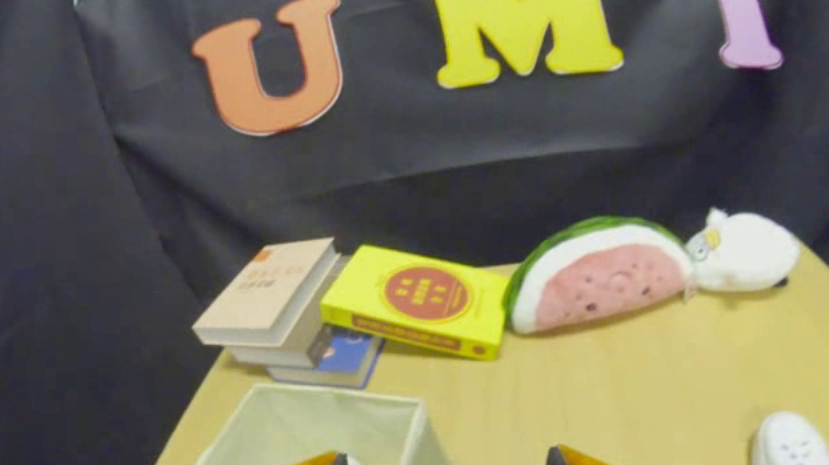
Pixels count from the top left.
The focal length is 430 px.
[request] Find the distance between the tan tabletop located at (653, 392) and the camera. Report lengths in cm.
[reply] 49.2 centimeters
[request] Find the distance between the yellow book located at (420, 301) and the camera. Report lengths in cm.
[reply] 62.3 centimeters
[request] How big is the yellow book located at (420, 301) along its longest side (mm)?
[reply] 261 millimeters
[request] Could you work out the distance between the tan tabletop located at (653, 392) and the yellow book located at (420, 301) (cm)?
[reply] 35.6 centimeters
